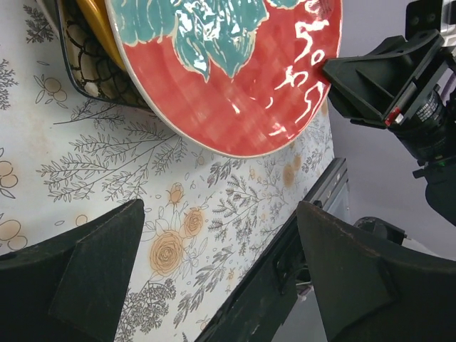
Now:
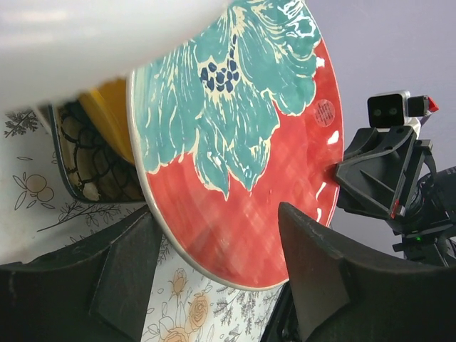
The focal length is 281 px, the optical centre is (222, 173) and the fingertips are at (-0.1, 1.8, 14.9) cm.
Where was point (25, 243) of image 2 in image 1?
[44, 131]
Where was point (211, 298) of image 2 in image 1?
[206, 215]
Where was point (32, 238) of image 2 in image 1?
[49, 128]
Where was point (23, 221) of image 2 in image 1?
[42, 114]
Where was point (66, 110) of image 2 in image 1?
[72, 18]
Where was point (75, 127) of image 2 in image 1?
[81, 35]
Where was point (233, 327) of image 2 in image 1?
[226, 245]
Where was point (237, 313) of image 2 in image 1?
[232, 235]
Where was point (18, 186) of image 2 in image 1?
[37, 84]
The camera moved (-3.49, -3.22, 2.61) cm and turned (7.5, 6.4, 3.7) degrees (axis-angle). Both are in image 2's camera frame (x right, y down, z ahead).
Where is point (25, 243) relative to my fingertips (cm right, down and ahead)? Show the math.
Same point in image 1: (44, 131)
Lens distortion: small
Corrected for the turn = (44, 131) rotated by (-7.5, -6.4, -3.7) degrees = (-3, 180)
Shift in y = 180 − 243 = -63 px
Pixels from centre = 180 − 173 = 7 px
Depth = (focal length × move down − pixels from centre × move ahead) / shift = (281 × (-3.22) − 7 × 2.61) / (-63) = (-904.82 − 18.27) / (-63) = -923.09 / (-63) = 14.7 cm
Right of the camera ≈ -10.5 cm
Down from the camera ≈ 3.7 cm
From the fingertips = (right, down, depth) − fingertips = (-10.5, 3.7, 14.7) − (-0.1, 1.8, 14.9) = (-10.4, 1.9, -0.2) cm
Would closing now pinch that exact spot? no
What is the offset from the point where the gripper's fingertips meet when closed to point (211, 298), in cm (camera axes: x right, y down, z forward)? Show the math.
Same point in image 1: (206, 215)
Lens distortion: small
Corrected for the turn = (206, 215) rotated by (-7.5, -6.4, -3.7) degrees = (177, 256)
Shift in y = 256 − 298 = -42 px
Pixels from centre = 256 − 173 = 83 px
Depth = (focal length × move down − pixels from centre × move ahead) / shift = (281 × (-3.22) − 83 × 2.61) / (-42) = (-904.82 − 216.63) / (-42) = -1121.45 / (-42) = 26.7 cm
Right of the camera = (x − centre x) × depth / focal length = (211 − 222) × 26.7 / 281 = -1.0 cm
Down from the camera = (y − centre y) × depth / focal length = (298 − 173) × 26.7 / 281 = 11.9 cm
From the fingertips = (right, down, depth) − fingertips = (-1.0, 11.9, 26.7) − (-0.1, 1.8, 14.9) = (-0.9, 10.1, 11.8) cm
Would closing now pinch that exact spot? no
